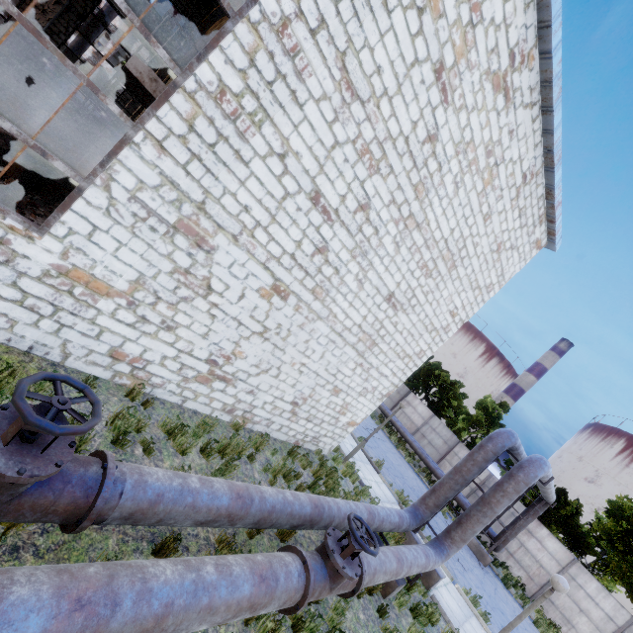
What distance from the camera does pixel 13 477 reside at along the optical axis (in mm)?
2334

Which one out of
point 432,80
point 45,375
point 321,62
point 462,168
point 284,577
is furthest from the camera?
point 462,168

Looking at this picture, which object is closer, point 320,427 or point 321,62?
point 321,62

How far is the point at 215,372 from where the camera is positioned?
7238 mm

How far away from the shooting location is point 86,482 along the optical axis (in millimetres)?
2979

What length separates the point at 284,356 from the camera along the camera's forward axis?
8008mm

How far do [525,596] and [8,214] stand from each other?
26334 millimetres

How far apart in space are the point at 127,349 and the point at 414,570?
7.98m

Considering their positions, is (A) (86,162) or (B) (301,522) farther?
(A) (86,162)

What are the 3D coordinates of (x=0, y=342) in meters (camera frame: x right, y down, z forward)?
(-4.93, 0.41, 4.93)

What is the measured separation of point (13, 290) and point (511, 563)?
28084mm

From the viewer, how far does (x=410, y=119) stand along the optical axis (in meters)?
6.20

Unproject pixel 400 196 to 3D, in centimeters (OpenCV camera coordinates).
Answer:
(186, -268, 706)

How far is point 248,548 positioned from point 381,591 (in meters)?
4.26

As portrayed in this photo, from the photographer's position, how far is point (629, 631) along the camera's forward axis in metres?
16.5

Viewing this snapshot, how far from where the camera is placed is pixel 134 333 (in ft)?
19.2

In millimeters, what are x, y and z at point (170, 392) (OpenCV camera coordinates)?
(-3201, 1660, 6945)

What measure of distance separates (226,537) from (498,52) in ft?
33.8

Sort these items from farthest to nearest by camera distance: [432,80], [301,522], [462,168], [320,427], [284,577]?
1. [320,427]
2. [462,168]
3. [432,80]
4. [301,522]
5. [284,577]

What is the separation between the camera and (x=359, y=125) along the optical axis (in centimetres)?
578

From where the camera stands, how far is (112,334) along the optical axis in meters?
5.68

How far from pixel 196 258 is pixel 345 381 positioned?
6.01 meters

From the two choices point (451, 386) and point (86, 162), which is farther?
point (451, 386)
